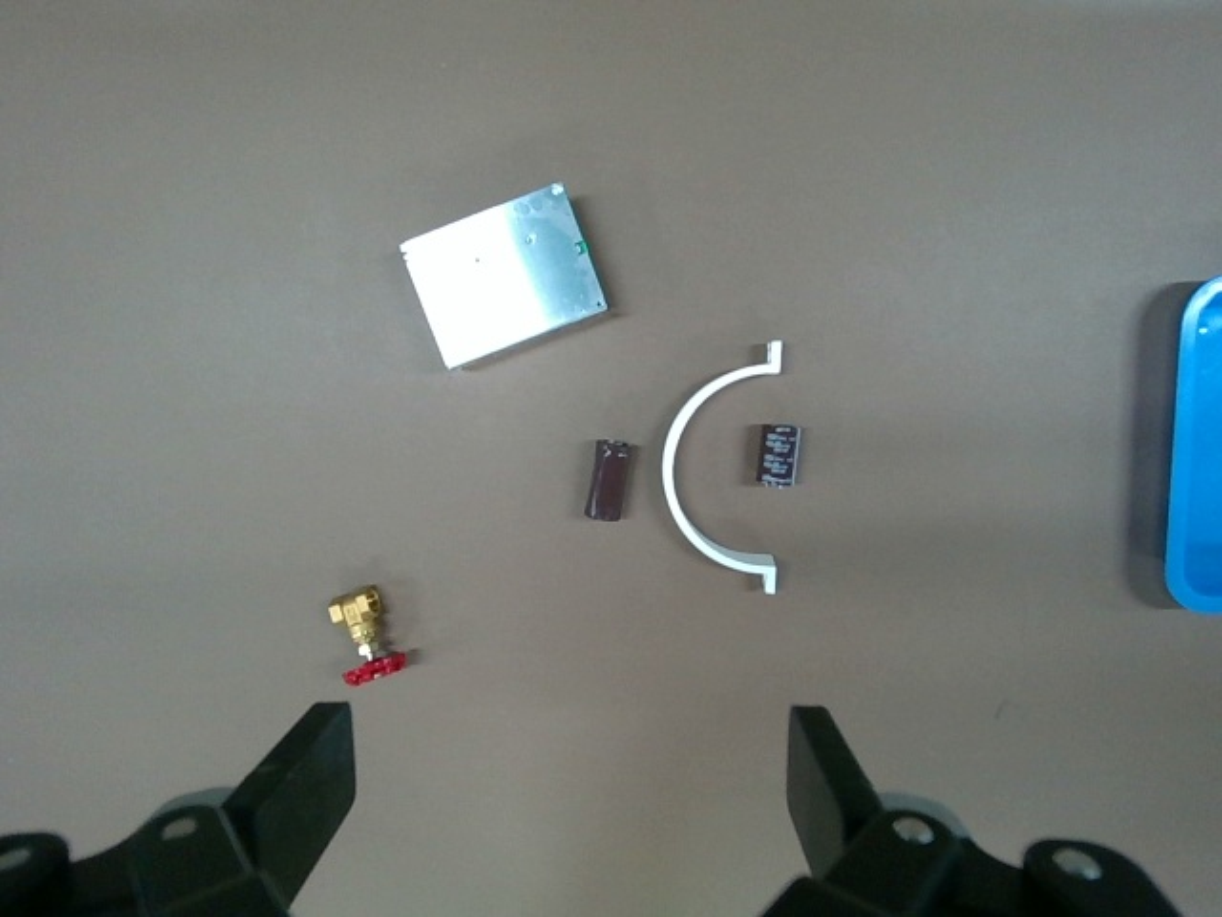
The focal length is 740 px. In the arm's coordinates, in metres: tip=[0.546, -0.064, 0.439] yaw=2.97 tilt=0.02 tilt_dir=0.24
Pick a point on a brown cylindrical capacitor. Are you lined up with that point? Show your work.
Brown cylindrical capacitor: pixel (613, 457)
Spot straight below the gripper: (615, 493)
Error right in the image: about -0.001 m
Error up in the image: about 0.029 m
Image right, in the arm's axes = (cos(yaw), sin(yaw)) = (cos(2.97), sin(2.97)) = (-0.985, 0.171)
Image up, in the arm's axes = (-sin(yaw), cos(yaw)) = (-0.171, -0.985)
Move = error right * image right + error up * image up = -0.001 * (-0.985, 0.171) + 0.029 * (-0.171, -0.985) = (-0.004, -0.029) m
New position = tip + move = (0.546, -0.064) + (-0.004, -0.029) = (0.542, -0.093) m
Length of the move = sqrt((-0.004)^2 + (-0.029)^2) = 0.029 m
Lined up (within 0.02 m)? 0.029 >= 0.02, so no
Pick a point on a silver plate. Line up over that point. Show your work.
Silver plate: pixel (503, 276)
Spot straight below the gripper: (615, 493)
Error right in the image: about -0.080 m
Error up in the image: about 0.168 m
Image right, in the arm's axes = (cos(yaw), sin(yaw)) = (cos(2.97), sin(2.97)) = (-0.985, 0.171)
Image up, in the arm's axes = (-sin(yaw), cos(yaw)) = (-0.171, -0.985)
Move = error right * image right + error up * image up = -0.080 * (-0.985, 0.171) + 0.168 * (-0.171, -0.985) = (0.050, -0.179) m
New position = tip + move = (0.546, -0.064) + (0.050, -0.179) = (0.596, -0.243) m
Length of the move = sqrt(0.050^2 + (-0.179)^2) = 0.186 m
Lined up to begin with (within 0.02 m)? 0.186 >= 0.02, so no
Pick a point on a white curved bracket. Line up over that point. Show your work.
White curved bracket: pixel (760, 564)
Spot straight below the gripper: (615, 493)
Error right in the image: about 0.116 m
Error up in the image: about -0.058 m
Image right, in the arm's axes = (cos(yaw), sin(yaw)) = (cos(2.97), sin(2.97)) = (-0.985, 0.171)
Image up, in the arm's axes = (-sin(yaw), cos(yaw)) = (-0.171, -0.985)
Move = error right * image right + error up * image up = 0.116 * (-0.985, 0.171) + (-0.058) * (-0.171, -0.985) = (-0.104, 0.077) m
New position = tip + move = (0.546, -0.064) + (-0.104, 0.077) = (0.442, 0.013) m
Length of the move = sqrt((-0.104)^2 + 0.077^2) = 0.129 m
Lined up to begin with (within 0.02 m)? 0.129 >= 0.02, so no
